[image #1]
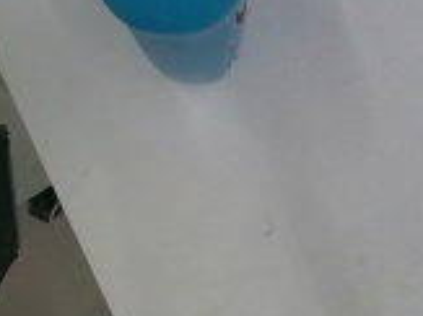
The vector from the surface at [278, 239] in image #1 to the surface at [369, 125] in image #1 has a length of 8.1 centimeters.
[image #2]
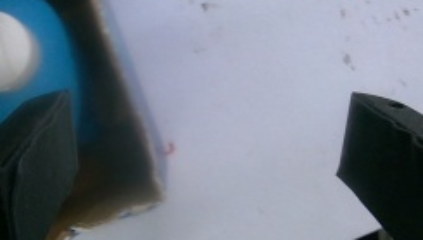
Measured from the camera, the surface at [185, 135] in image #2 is 34.9 centimeters away.
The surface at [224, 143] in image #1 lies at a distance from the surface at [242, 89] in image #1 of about 3.2 centimeters.
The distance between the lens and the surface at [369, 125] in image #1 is 31.4 centimeters.
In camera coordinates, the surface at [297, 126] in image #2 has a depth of 36.4 centimeters.
